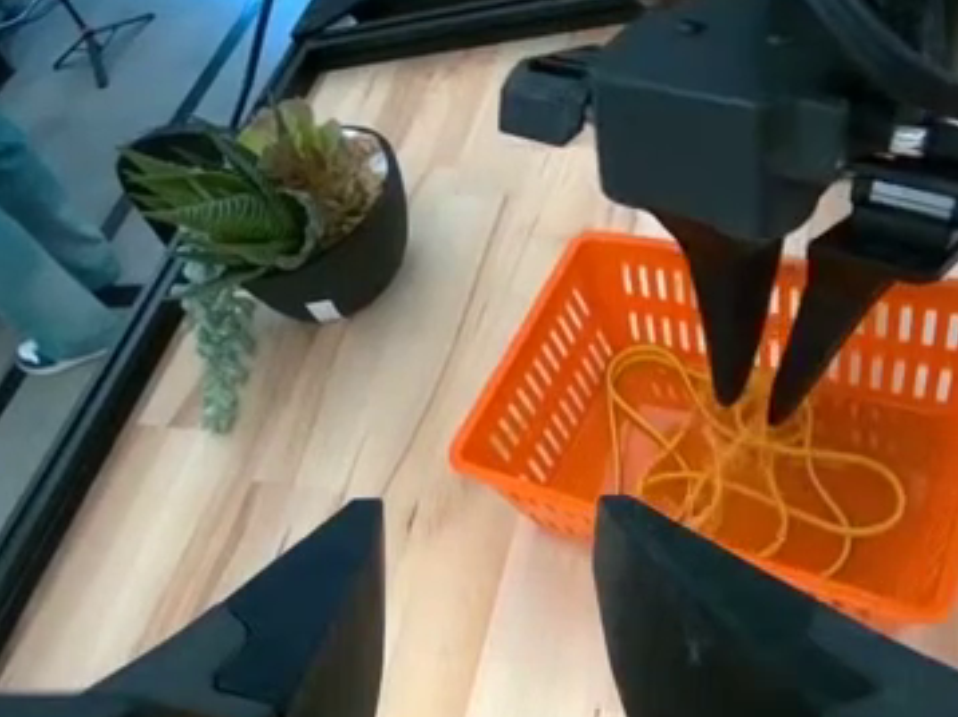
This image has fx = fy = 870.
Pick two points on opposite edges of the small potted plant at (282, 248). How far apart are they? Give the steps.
True size ≈ 11.1 cm
Endpoints: (186, 282), (404, 207)
Size in the image = √((404 - 186)² + (282 - 207)²) = 231 px
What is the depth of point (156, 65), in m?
2.806
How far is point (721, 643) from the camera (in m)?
0.073
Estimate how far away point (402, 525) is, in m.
0.357
